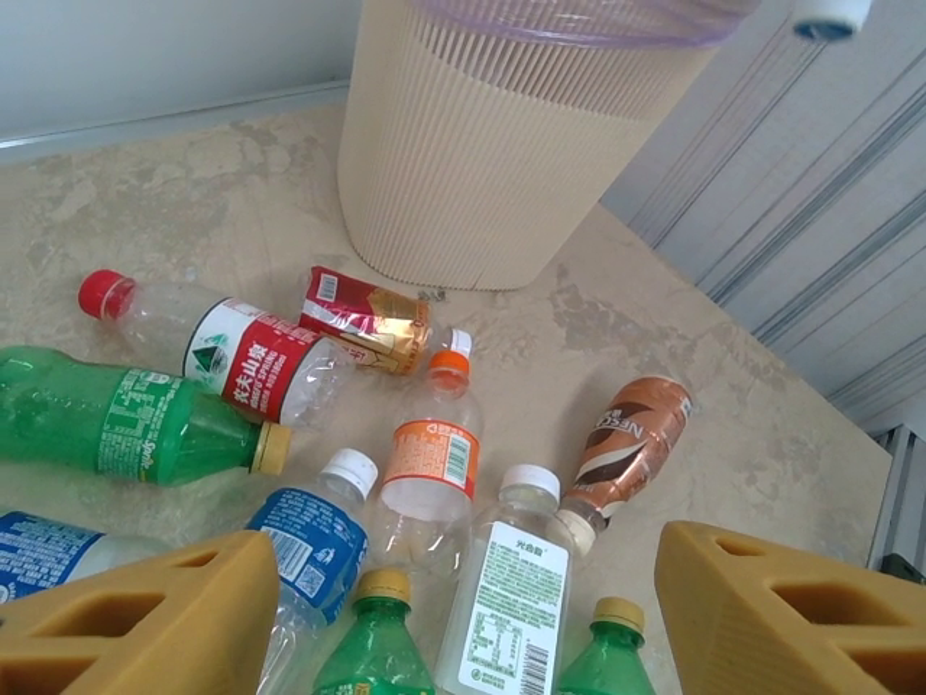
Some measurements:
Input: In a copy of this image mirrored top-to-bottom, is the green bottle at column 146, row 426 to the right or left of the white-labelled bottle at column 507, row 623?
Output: Left.
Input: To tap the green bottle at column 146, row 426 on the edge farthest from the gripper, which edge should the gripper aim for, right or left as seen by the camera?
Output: Left.
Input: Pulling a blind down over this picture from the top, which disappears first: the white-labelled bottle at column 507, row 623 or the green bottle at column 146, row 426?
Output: The green bottle.
